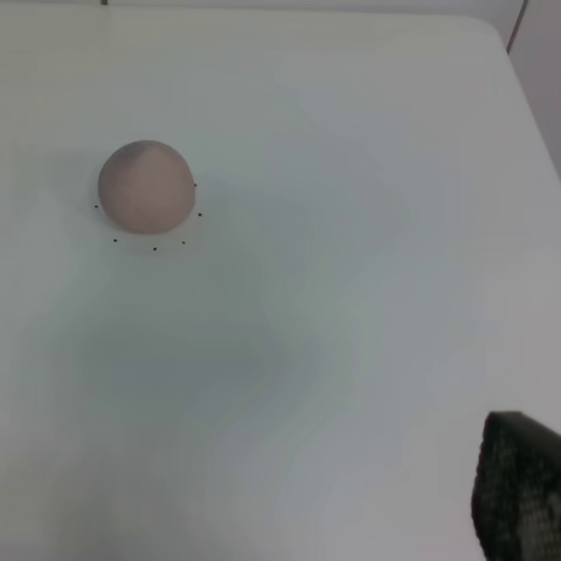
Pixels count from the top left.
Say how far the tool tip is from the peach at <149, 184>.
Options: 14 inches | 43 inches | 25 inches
14 inches
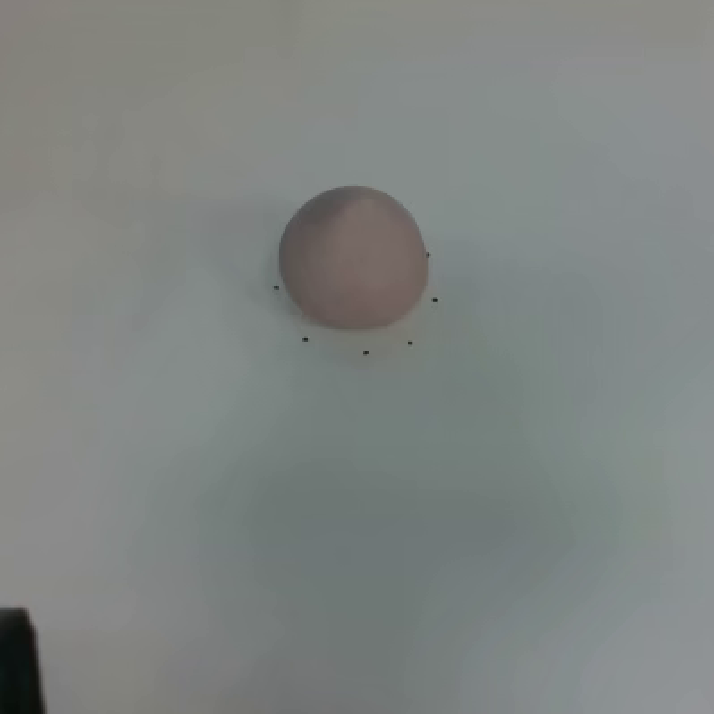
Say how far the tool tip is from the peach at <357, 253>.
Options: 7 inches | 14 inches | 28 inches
14 inches
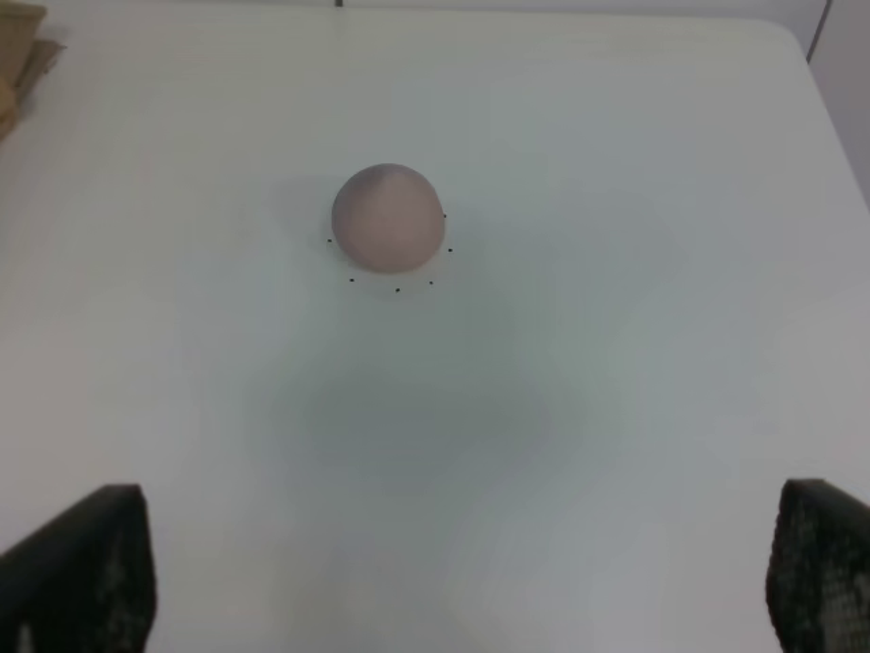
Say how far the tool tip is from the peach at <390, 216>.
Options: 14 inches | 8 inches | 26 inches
14 inches
